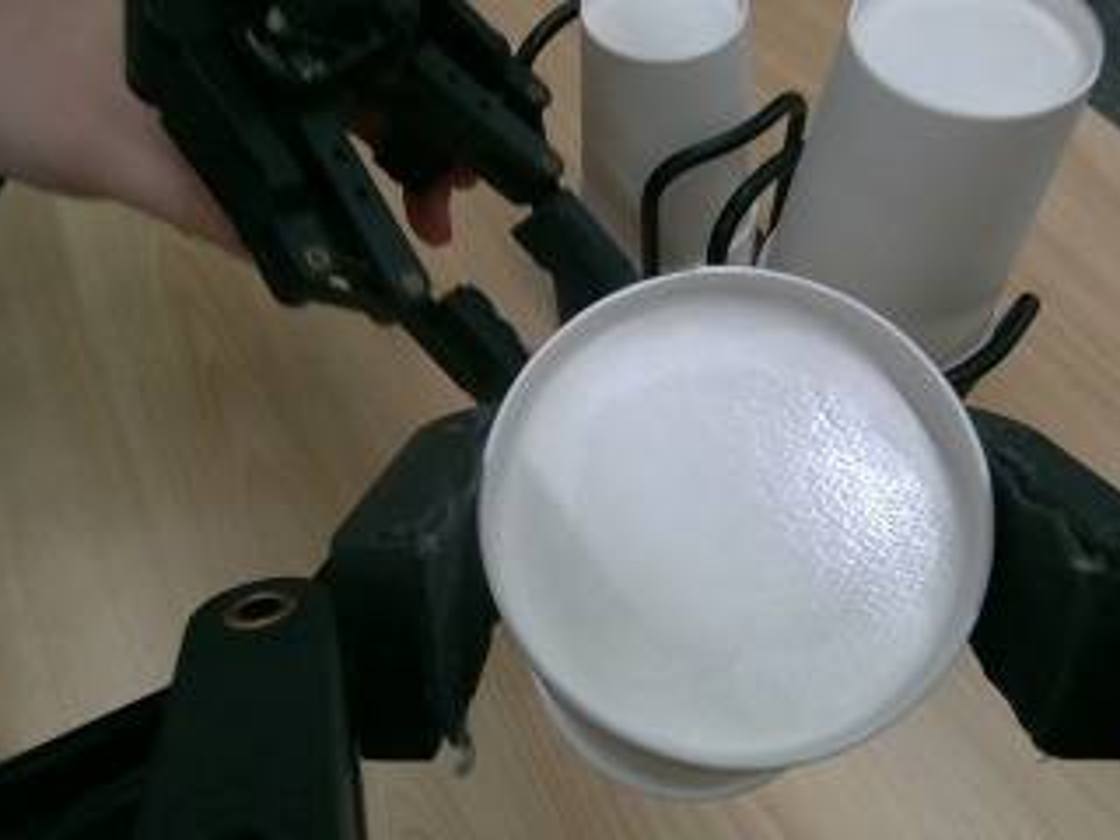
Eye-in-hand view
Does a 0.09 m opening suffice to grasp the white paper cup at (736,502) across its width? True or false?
true
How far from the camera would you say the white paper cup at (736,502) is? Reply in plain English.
In camera coordinates, the white paper cup at (736,502) has a depth of 79 mm.
